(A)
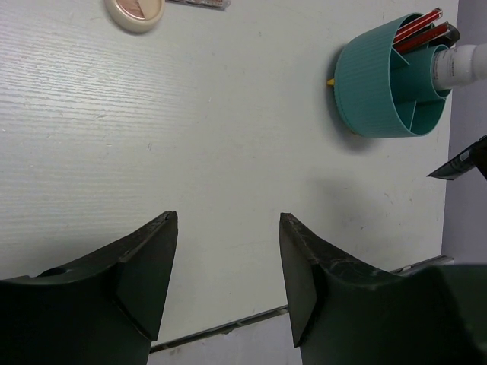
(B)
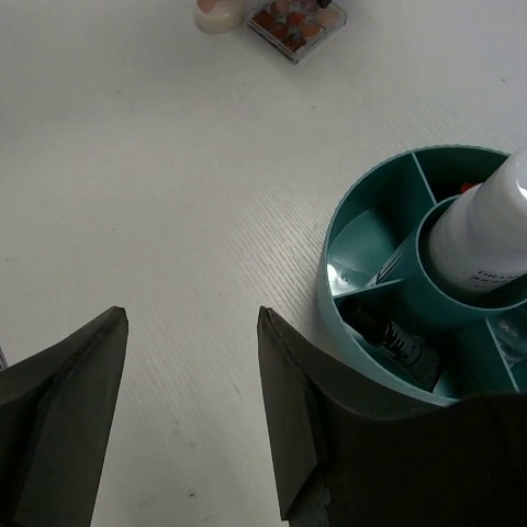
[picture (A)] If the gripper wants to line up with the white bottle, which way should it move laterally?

right

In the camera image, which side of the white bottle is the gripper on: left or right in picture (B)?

left

